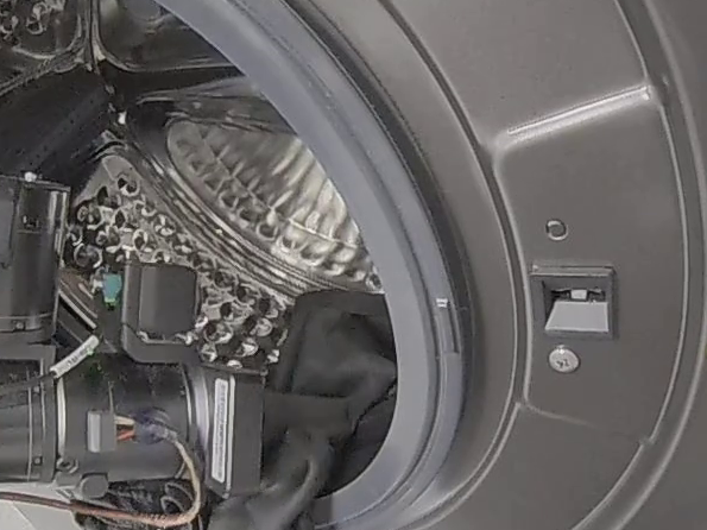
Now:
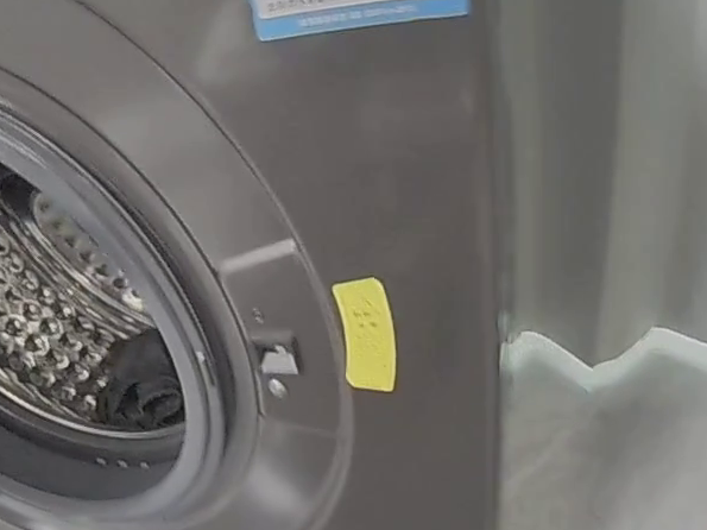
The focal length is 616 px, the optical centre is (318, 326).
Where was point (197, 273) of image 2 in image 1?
[455, 164]
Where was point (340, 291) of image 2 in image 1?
out of view
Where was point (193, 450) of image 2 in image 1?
[404, 440]
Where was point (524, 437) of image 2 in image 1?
out of view
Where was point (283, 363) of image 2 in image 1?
[584, 316]
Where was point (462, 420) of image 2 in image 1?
out of view
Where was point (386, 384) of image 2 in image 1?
out of view
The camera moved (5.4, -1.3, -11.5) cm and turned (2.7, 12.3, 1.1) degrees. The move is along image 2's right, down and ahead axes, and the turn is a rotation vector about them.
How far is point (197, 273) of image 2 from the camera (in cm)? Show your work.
In image 1: (455, 164)
Lens distortion: small
With the camera's turn undone = (455, 164) rotated by (-2.7, -12.3, -1.1) degrees = (317, 197)
Shift in x = 317 - 197 = 120 px
Pixels from centre = 317 - 318 = -1 px
Depth = (focal length × move right - pixels from centre × move ahead) / shift = (616 × 5.4 - (-1) × (-11.5)) / 120 = (3326.4 - 11.5) / 120 = 3314.9 / 120 = 27.6 cm
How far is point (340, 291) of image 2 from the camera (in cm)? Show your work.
In image 1: out of view, so can't triangulate
Depth ≈ 24.8 cm
